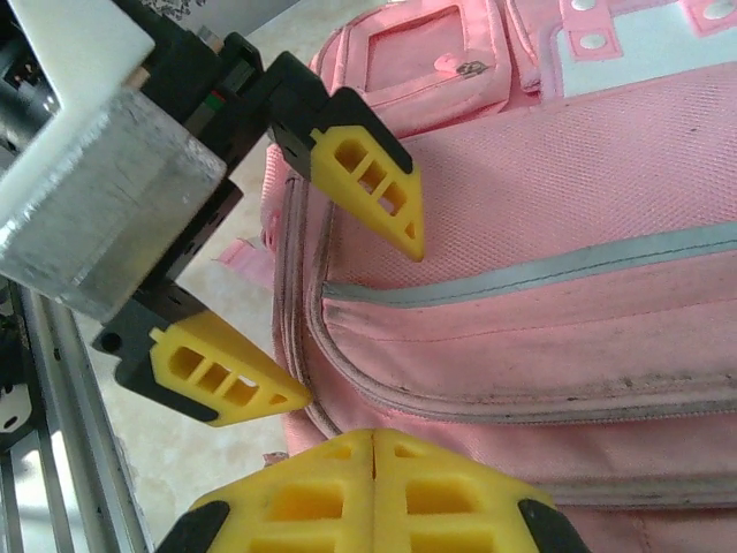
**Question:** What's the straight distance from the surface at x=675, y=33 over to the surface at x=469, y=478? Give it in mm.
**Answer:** approximately 265 mm

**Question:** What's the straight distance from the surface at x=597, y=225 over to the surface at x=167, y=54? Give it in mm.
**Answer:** approximately 160 mm

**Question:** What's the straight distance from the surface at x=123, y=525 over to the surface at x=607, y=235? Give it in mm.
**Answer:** approximately 300 mm

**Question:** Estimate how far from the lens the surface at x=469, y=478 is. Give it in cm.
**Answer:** approximately 7.0 cm

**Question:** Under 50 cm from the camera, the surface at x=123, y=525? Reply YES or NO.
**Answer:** YES

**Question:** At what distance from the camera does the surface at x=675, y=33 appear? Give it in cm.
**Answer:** approximately 22.9 cm

